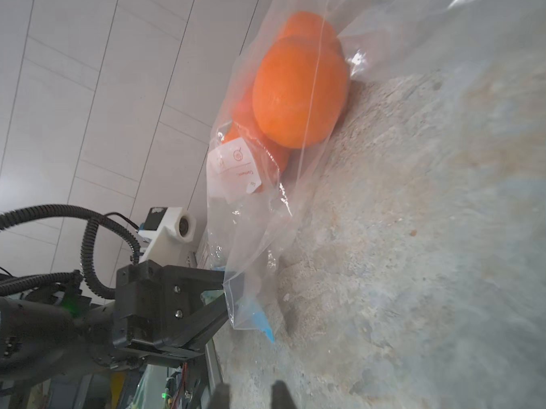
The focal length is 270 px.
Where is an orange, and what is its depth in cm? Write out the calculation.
Position in the image: (297, 97)
Opposite edges: (255, 79), (342, 107)
Span in the image = √((342 − 255)² + (107 − 79)²) = 91 px
True span ≈ 7.5 cm
Depth = focal length × true span ÷ span in the image = 270 × 7.5 ÷ 91 = 22.3 cm
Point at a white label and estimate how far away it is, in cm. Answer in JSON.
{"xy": [233, 168], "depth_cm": 26.0}
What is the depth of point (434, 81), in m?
0.161
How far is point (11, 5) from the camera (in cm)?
50.1
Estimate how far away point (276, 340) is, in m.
0.234
